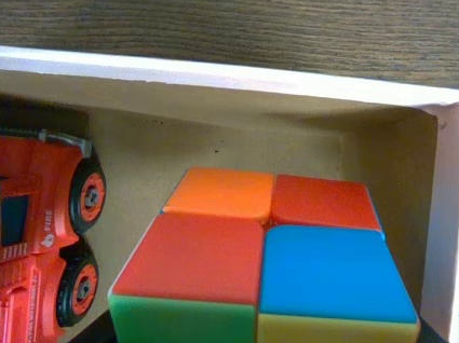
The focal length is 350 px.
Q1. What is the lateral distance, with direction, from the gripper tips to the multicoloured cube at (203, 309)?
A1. 0.007 meters left

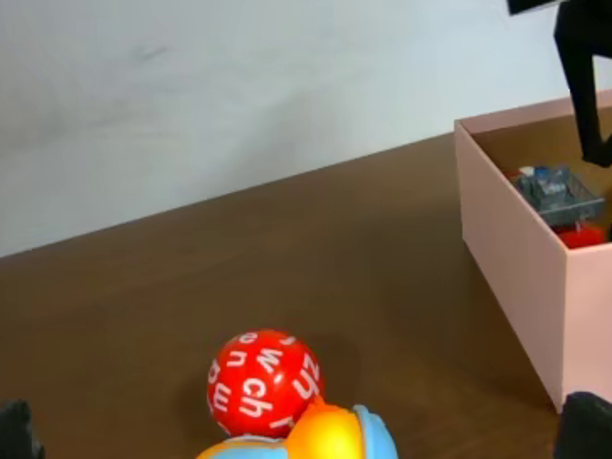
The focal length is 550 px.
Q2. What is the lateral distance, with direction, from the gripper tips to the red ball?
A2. 0.018 meters left

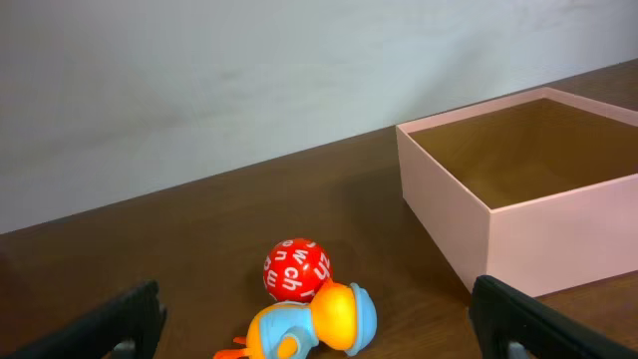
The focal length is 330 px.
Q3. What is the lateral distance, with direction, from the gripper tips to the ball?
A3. 0.020 meters left

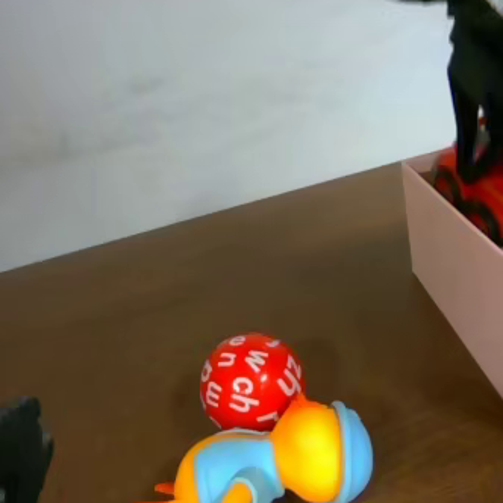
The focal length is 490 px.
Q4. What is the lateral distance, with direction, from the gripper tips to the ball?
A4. 0.020 meters left

